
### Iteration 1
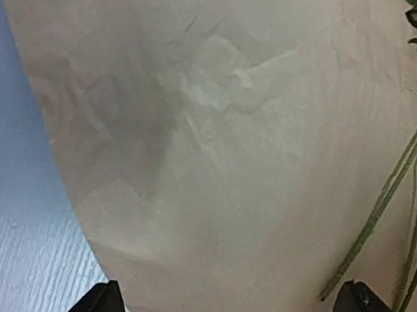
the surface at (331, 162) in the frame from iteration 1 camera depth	26 cm

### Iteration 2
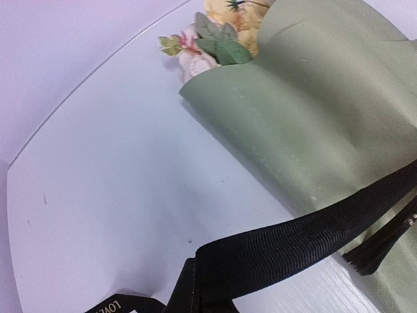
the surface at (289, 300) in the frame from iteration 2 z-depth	14 cm
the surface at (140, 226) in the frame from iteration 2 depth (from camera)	21 cm

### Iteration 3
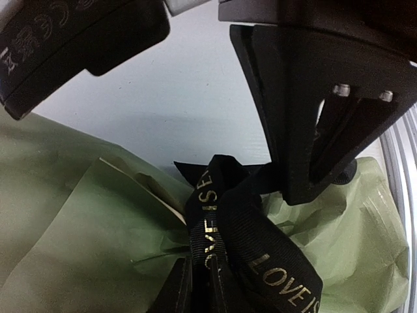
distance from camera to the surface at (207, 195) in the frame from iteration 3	11 cm
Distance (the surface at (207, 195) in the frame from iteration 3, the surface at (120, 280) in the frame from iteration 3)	7 cm
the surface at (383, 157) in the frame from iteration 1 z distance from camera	28 cm
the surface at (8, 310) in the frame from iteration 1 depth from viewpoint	18 cm
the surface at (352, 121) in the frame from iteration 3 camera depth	7 cm
